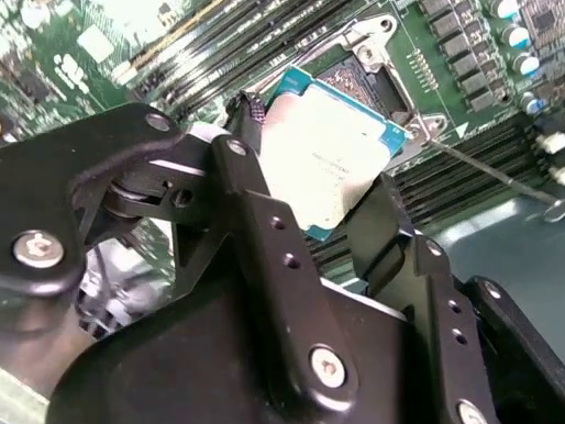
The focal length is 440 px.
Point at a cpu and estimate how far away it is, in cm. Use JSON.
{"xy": [325, 156], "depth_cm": 14.8}
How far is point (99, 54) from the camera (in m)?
0.206
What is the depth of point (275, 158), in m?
0.148
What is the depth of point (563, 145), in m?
0.200
